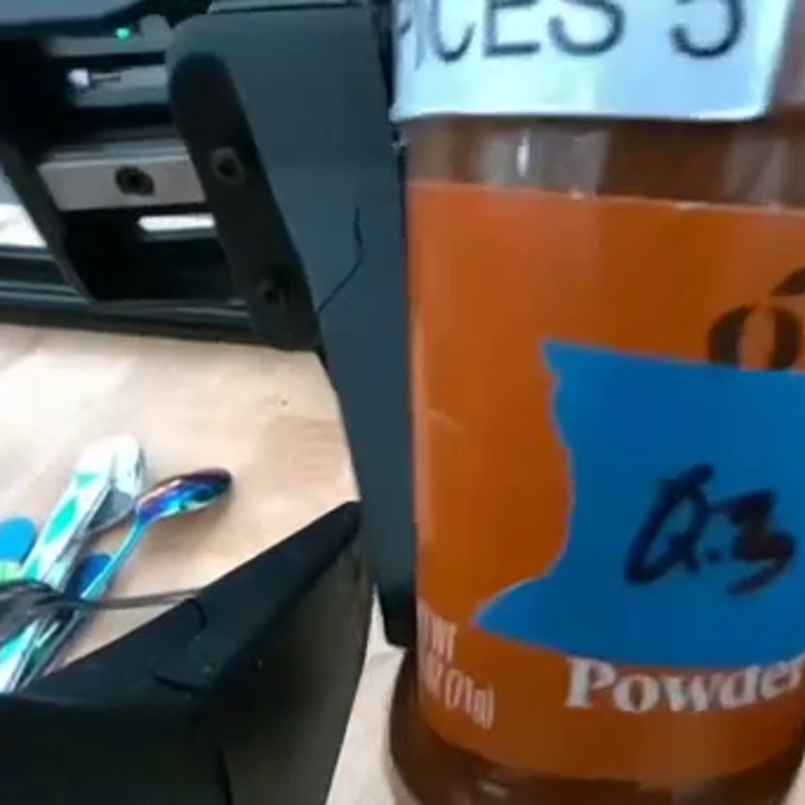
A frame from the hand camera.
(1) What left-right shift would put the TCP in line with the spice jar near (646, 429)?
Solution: 0.002 m to the right.
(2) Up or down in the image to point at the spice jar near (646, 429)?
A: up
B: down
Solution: A
